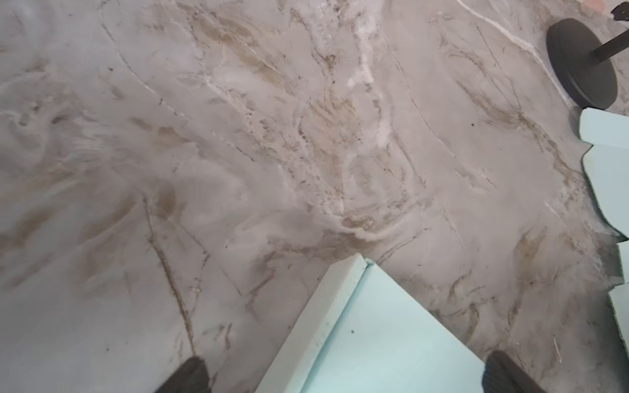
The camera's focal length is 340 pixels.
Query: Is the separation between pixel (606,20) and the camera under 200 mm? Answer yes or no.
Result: no
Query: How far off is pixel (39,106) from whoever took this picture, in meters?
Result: 0.169 m
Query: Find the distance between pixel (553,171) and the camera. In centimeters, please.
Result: 31.6 cm
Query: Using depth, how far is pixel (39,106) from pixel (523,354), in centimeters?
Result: 32.5 cm
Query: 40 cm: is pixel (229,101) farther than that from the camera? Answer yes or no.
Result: no
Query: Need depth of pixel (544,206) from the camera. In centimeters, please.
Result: 29.7 cm
